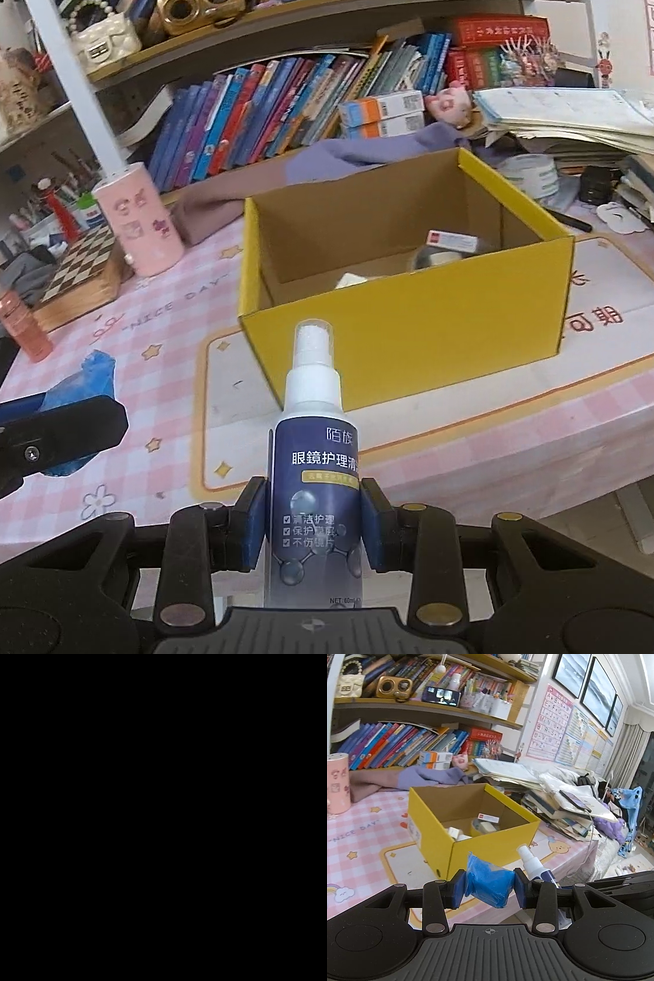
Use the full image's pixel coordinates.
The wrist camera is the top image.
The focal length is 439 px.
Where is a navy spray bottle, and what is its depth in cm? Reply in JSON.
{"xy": [314, 475], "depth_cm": 13.2}
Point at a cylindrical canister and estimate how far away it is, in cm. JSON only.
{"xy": [144, 226], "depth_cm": 57.6}
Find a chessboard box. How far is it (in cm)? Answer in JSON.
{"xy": [82, 276], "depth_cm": 60.6}
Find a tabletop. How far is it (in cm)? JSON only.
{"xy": [149, 369], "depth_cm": 47.1}
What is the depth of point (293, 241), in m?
0.472
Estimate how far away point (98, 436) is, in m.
0.138
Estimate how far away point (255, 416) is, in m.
0.384
